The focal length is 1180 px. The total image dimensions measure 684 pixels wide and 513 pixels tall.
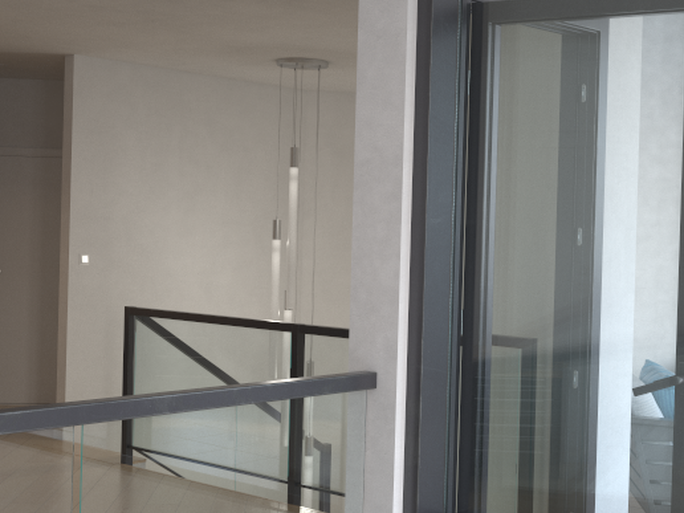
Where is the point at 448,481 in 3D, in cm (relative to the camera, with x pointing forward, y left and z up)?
(358, -33, -69)

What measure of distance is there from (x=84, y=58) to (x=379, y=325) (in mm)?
5488

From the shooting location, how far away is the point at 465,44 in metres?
3.54

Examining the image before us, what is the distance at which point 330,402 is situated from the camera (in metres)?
3.45

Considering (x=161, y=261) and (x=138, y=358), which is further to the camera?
(x=161, y=261)

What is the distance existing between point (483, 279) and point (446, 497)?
69 cm

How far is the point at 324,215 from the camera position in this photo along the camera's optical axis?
10032 mm

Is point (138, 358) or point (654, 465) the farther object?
point (138, 358)

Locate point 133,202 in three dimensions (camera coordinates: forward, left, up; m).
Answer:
(8.78, 1.52, 0.40)

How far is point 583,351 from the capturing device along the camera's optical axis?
325 centimetres

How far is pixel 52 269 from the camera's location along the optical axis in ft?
32.8

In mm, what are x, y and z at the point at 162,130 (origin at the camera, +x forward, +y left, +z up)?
(8946, 1336, 944)

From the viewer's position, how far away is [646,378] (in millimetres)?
3109

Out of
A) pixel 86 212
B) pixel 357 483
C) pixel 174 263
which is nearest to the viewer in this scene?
pixel 357 483

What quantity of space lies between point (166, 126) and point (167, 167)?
0.31m

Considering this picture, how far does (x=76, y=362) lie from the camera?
8.48 metres

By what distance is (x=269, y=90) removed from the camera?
9700 mm

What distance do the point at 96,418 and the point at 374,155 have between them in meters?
1.21

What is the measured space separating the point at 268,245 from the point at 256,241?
133 mm

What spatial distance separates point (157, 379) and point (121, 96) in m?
2.33

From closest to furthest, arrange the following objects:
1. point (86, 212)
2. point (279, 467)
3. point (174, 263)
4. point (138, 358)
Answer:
1. point (279, 467)
2. point (138, 358)
3. point (86, 212)
4. point (174, 263)

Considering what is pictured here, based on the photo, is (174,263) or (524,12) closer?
(524,12)

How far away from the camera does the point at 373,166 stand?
11.7 ft
